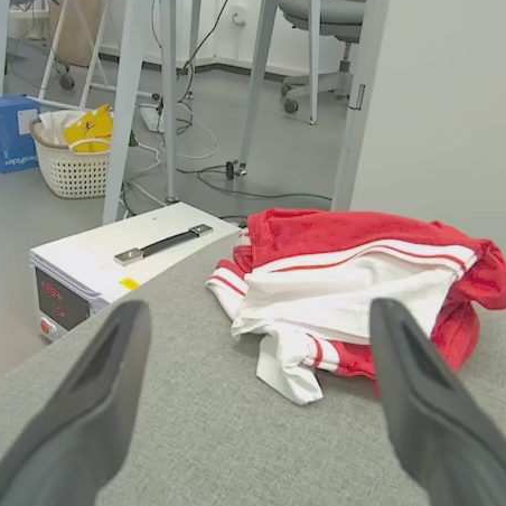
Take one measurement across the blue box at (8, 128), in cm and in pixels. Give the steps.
Physical size ≈ 22.5 cm
Endpoints: (8, 95), (8, 172)
Size in pixels = 172 − 95 = 77 px
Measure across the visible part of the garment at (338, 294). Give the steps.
Physical size ≈ 16.8 cm
Endpoints: (231, 319), (503, 257)
Size in pixels = √((503 − 231)² + (319 − 257)²) = 279 px
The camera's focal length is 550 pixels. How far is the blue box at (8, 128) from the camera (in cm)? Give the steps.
Depth = focal length × physical size ÷ size in pixels = 550 × 22.5 ÷ 77 = 160.7 cm
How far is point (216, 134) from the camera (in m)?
2.191
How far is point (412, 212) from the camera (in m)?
0.777
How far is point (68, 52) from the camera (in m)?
2.750
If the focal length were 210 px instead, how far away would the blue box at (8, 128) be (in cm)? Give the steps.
Depth = focal length × physical size ÷ size in pixels = 210 × 22.5 ÷ 77 = 61.4 cm
